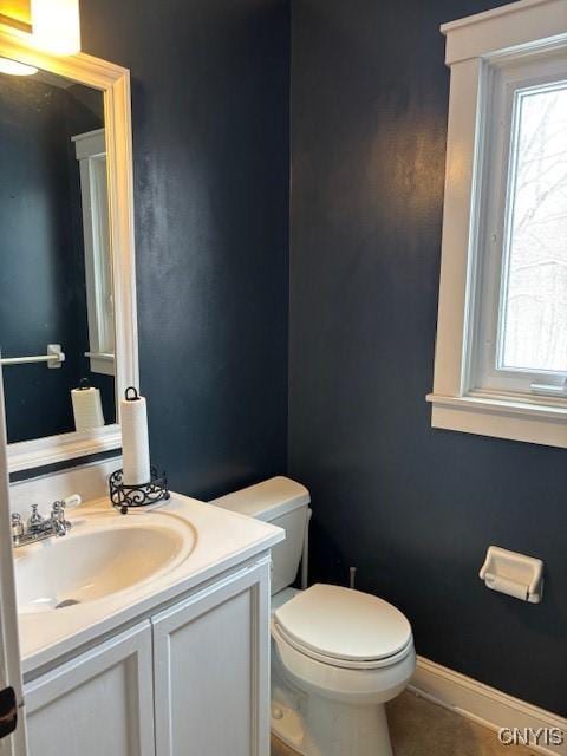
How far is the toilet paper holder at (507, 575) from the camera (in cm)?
172.3
